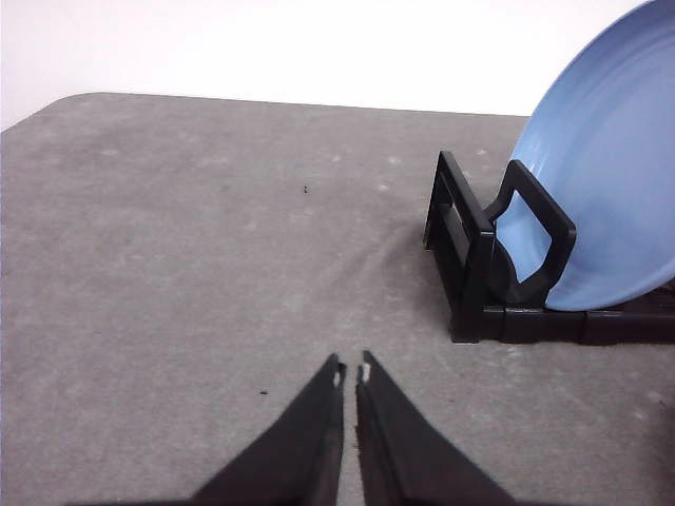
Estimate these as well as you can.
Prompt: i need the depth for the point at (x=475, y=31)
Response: About 65.8 cm

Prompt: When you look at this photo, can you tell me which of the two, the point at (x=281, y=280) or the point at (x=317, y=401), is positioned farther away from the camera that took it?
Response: The point at (x=281, y=280)

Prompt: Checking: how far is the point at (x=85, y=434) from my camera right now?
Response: About 22.9 cm

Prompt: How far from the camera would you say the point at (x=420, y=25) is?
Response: About 65.4 cm

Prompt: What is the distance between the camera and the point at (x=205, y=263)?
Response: About 35.3 cm

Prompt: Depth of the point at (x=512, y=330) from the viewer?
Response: About 29.5 cm

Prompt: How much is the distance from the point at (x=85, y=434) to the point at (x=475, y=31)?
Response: About 65.0 cm

